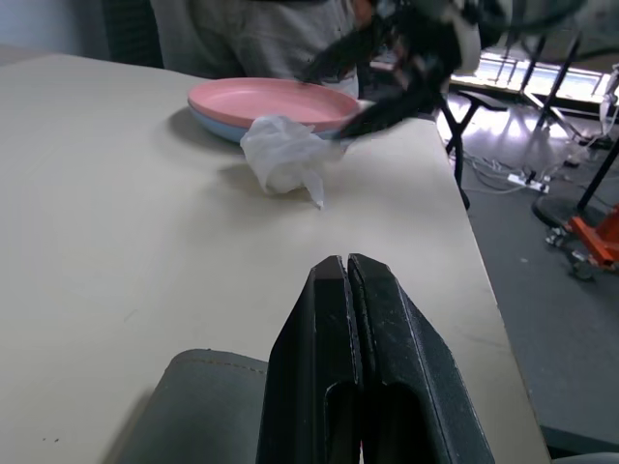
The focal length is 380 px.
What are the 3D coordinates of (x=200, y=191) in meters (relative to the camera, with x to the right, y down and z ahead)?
(-0.086, -0.034, 0.301)

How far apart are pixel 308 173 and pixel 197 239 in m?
0.101

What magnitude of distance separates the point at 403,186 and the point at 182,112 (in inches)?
10.70

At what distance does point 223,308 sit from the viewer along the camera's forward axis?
0.208 m

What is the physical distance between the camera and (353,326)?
6.7 cm

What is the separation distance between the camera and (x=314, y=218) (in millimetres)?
286

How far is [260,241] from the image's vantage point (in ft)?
0.848

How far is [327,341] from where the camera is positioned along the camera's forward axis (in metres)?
0.064

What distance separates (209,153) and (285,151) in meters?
0.096

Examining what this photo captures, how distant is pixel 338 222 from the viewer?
0.937 ft

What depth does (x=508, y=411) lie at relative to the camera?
17.9cm

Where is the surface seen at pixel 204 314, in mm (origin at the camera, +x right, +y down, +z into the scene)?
(-56, 43, 203)

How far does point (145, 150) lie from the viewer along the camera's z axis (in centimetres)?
35.3

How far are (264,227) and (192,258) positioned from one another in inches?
2.22

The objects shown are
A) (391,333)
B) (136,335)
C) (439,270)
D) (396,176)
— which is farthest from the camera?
(396,176)

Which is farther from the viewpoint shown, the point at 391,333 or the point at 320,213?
the point at 320,213

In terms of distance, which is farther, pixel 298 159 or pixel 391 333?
pixel 298 159

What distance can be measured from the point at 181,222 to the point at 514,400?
0.737 ft

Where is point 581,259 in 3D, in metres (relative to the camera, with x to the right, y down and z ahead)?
(0.890, 0.082, 1.236)

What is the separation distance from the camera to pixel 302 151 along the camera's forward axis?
11.77 inches

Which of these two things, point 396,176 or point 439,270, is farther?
point 396,176

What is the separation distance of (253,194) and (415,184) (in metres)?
0.147

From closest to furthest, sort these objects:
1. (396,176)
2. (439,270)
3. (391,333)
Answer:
(391,333), (439,270), (396,176)
